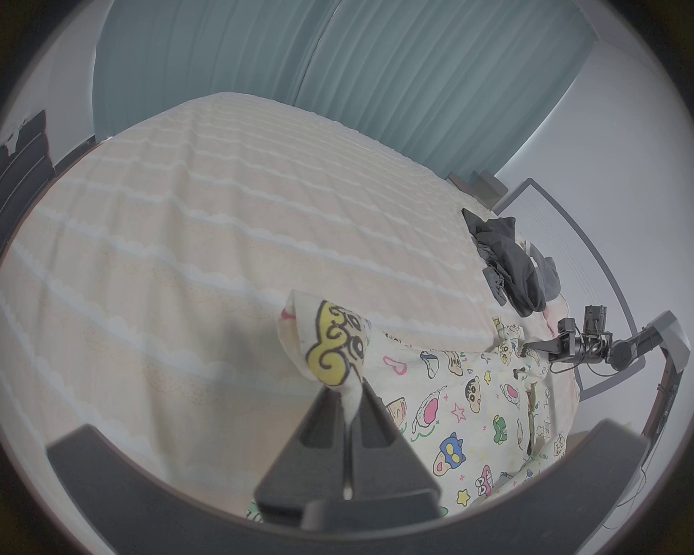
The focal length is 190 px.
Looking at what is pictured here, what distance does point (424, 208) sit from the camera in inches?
19.50

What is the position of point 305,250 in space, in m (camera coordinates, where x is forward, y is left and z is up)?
(0.219, 0.049, 0.033)

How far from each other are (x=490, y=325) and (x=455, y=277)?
124mm

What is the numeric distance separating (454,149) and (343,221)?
4.941 ft

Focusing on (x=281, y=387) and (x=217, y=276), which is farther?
(x=217, y=276)

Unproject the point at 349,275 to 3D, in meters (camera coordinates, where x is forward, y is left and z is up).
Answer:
(0.226, -0.004, 0.002)

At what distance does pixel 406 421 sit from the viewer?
133mm

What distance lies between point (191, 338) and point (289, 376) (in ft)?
0.279

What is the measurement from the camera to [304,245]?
0.732 ft

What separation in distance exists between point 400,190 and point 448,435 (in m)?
0.547

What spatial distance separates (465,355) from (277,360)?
0.224 metres

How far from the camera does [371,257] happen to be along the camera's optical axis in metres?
0.263

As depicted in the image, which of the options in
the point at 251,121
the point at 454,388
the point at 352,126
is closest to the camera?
the point at 454,388

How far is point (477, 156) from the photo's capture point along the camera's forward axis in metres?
1.202

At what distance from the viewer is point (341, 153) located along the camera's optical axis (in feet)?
1.599

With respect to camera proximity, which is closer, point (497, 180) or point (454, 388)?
point (454, 388)

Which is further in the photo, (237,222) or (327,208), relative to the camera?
(327,208)

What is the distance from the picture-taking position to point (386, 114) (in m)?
0.935

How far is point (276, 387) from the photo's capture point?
0.418 feet

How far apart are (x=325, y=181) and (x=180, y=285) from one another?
0.304m

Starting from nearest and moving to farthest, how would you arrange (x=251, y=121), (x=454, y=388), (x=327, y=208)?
1. (x=454, y=388)
2. (x=327, y=208)
3. (x=251, y=121)

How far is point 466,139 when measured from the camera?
106.3cm

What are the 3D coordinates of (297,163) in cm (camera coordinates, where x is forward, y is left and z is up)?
(34.3, 10.1, 23.7)
